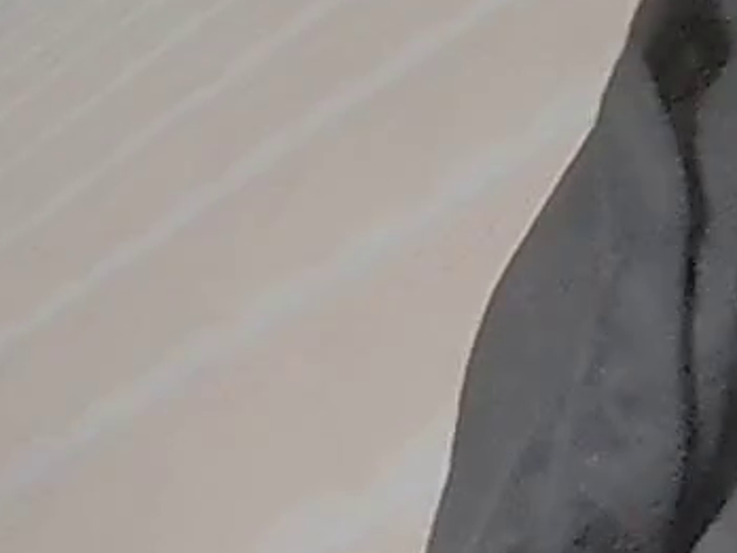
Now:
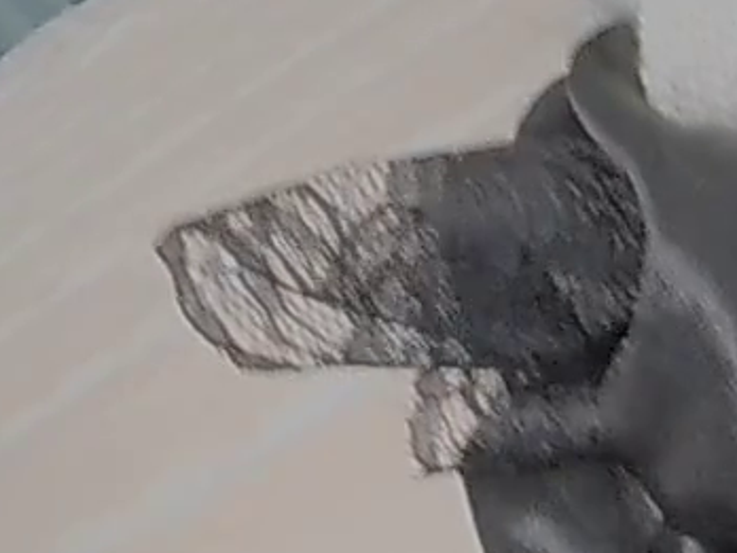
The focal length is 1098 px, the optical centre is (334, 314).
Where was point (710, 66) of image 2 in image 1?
out of view
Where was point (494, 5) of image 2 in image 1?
out of view
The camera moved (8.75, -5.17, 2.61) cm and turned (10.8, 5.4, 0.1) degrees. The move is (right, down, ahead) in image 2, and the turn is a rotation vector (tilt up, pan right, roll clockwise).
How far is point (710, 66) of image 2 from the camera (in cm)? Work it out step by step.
In image 1: out of view, so can't triangulate
Depth: about 11.8 cm
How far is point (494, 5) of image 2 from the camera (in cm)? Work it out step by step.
In image 1: out of view, so can't triangulate
Depth: about 34.4 cm
